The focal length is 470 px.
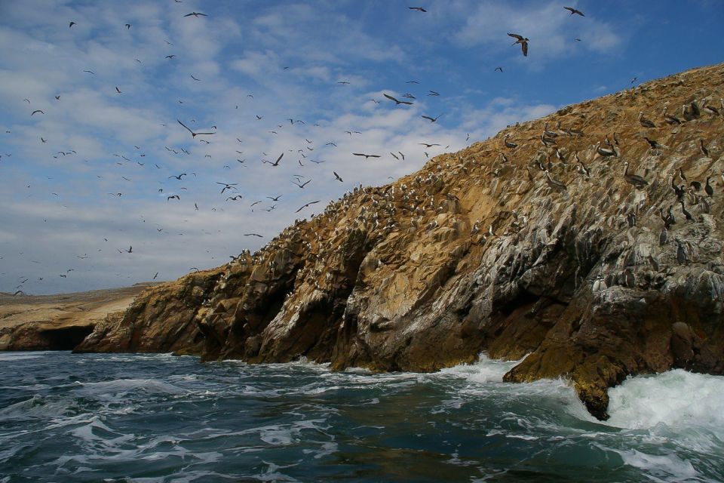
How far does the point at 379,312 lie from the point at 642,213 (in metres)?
11.5

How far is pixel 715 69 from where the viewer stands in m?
24.5

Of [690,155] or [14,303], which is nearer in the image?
[690,155]

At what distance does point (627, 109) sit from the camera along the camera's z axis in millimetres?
24547

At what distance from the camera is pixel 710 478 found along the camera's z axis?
24.9 ft

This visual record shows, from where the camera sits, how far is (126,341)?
4466cm

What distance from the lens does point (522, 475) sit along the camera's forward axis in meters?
7.77

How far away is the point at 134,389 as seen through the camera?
18672 millimetres

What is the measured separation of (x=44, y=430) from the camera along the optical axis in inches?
477

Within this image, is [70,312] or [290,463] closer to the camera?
[290,463]

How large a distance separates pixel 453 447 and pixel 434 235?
15.3 meters

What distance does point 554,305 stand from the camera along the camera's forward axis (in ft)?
57.6

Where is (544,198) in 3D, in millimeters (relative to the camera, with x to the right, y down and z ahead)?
(7839, -1834, 20094)

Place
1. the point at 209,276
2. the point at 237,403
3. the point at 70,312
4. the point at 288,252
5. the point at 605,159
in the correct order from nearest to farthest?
the point at 237,403
the point at 605,159
the point at 288,252
the point at 209,276
the point at 70,312

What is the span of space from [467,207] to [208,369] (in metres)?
17.4

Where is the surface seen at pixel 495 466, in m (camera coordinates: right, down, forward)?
(2.35, 3.97, 8.24)

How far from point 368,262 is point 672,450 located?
17.3m

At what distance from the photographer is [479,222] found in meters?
23.2

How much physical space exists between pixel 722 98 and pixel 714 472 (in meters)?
16.9

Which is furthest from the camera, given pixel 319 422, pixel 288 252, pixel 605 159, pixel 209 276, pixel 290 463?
pixel 209 276

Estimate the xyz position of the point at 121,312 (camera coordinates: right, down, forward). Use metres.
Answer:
(-25.60, 7.60, 49.75)

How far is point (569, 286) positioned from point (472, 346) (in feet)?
14.6
